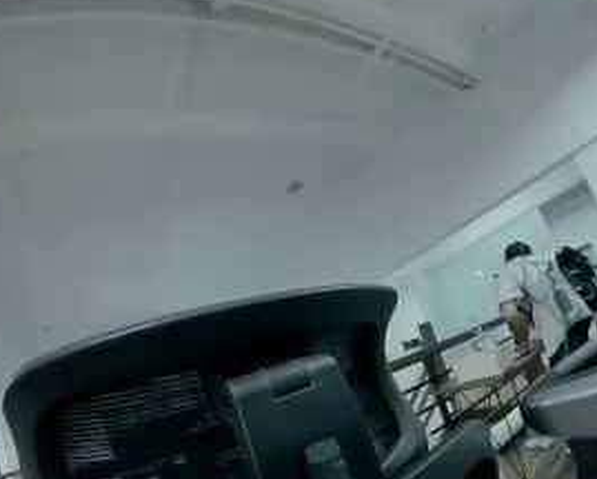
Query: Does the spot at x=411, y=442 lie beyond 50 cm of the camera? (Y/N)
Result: N
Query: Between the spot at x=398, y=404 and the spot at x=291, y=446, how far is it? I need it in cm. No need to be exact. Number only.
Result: 16
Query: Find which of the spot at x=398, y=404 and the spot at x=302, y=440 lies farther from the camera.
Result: spot at x=398, y=404
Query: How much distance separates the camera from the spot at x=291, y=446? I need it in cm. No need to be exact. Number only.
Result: 14
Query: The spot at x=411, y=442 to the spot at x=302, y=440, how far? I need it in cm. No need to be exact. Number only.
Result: 16
